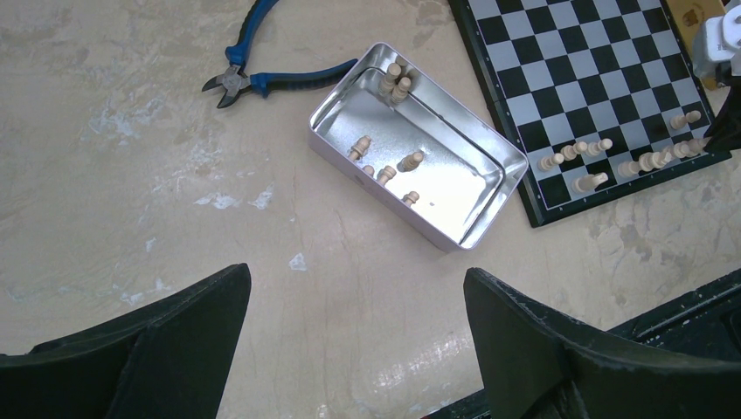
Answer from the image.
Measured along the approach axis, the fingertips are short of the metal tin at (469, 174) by 8.6 inches.
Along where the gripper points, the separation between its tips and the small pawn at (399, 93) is 10.7 inches.
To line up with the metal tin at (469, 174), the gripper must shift right.
